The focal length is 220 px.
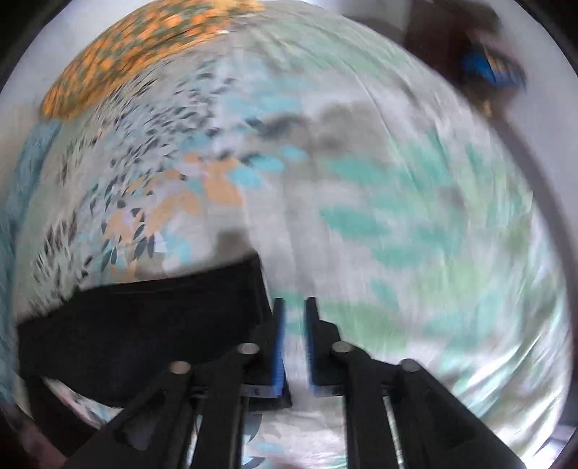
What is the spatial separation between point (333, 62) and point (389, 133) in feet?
0.665

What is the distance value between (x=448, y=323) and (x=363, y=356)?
0.144m

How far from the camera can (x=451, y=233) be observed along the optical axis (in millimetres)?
178

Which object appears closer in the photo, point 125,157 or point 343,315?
point 343,315

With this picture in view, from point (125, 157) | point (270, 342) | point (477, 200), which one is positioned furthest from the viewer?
point (125, 157)

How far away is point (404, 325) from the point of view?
0.163 m

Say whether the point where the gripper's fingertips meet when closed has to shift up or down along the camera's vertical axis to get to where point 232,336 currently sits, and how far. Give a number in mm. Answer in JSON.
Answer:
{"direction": "down", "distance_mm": 41}

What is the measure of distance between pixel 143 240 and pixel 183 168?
0.347 ft

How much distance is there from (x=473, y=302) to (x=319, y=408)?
0.171 meters

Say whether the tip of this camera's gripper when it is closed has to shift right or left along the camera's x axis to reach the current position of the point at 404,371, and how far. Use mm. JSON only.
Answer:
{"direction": "right", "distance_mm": 37}

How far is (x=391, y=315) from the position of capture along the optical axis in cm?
16.7

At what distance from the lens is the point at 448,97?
0.237 meters

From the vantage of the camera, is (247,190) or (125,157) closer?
(247,190)

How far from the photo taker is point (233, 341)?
0.179 m

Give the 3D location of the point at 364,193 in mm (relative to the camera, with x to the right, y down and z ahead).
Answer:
(70, -54, 204)

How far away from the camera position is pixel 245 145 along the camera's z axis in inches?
9.68

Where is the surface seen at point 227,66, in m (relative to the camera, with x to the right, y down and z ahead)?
(-0.134, -0.375, 0.329)

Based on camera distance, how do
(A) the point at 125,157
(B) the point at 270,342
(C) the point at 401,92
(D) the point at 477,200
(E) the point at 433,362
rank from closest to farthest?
(B) the point at 270,342, (E) the point at 433,362, (D) the point at 477,200, (C) the point at 401,92, (A) the point at 125,157

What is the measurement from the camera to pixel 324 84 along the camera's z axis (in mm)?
264

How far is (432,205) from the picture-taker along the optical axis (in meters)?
0.190

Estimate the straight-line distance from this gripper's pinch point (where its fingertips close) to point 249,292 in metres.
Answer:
0.074

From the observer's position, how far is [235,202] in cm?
22.5

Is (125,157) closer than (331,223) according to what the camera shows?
No

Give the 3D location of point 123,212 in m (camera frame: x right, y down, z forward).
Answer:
(-0.246, -0.052, 0.253)

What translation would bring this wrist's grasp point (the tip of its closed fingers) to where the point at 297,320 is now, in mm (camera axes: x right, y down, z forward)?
(3, 24, 51)

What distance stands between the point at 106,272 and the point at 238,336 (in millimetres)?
225

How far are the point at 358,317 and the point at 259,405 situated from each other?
0.387ft
